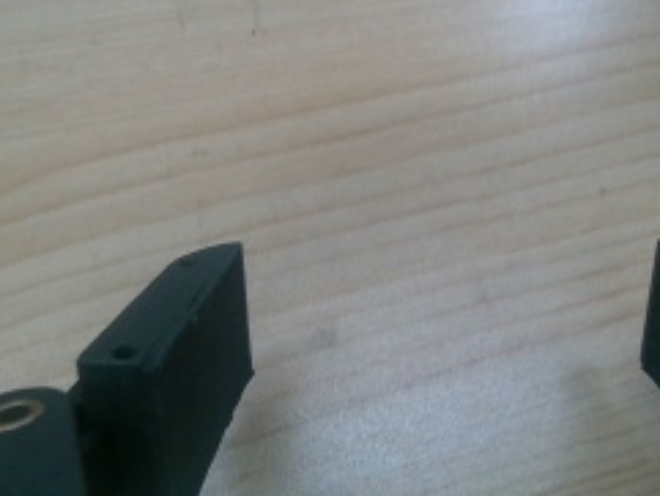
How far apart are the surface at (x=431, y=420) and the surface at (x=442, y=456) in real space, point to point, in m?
0.007
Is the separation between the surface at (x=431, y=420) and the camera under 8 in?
Yes.
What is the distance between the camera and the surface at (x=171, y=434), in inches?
2.8
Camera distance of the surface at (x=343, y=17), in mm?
171
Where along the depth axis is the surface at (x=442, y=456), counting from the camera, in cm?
11.4
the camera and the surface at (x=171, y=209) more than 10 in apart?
No.
